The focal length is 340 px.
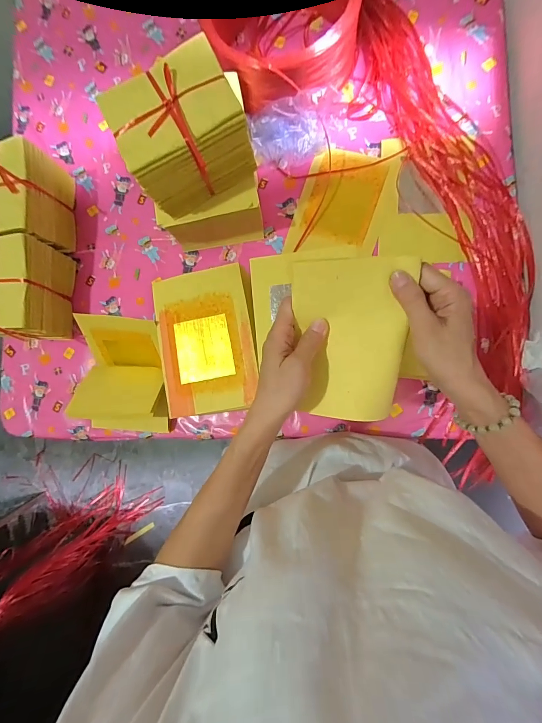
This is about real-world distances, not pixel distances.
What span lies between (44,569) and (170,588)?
3.186ft

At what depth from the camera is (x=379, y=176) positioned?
2.028ft

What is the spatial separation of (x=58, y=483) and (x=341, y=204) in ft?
5.075

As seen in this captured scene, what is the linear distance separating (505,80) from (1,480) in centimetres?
206.8

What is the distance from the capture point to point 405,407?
581 mm

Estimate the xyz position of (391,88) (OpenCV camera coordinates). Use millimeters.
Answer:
(223, -503, 628)

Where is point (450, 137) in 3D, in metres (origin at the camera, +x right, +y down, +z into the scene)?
(0.316, -0.395, 0.598)

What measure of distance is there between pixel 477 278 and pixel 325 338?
1.319ft

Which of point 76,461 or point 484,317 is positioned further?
point 76,461

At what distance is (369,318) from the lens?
33.7 centimetres

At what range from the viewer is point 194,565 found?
0.331 meters

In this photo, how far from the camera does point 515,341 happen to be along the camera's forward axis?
0.542m

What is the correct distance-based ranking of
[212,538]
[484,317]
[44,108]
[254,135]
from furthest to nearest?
[44,108], [254,135], [484,317], [212,538]

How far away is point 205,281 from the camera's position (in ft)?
1.872

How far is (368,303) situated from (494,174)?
46.6 centimetres

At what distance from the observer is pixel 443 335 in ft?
0.956

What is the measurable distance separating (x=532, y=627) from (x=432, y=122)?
0.715 m

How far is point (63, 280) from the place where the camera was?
0.651 meters

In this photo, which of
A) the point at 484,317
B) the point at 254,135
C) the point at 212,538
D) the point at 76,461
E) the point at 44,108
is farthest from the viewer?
the point at 76,461

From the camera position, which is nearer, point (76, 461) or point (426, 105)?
point (426, 105)

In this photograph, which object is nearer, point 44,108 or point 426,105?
point 426,105

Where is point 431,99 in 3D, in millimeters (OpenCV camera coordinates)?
(291, -474, 616)

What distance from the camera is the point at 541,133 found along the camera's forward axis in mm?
545
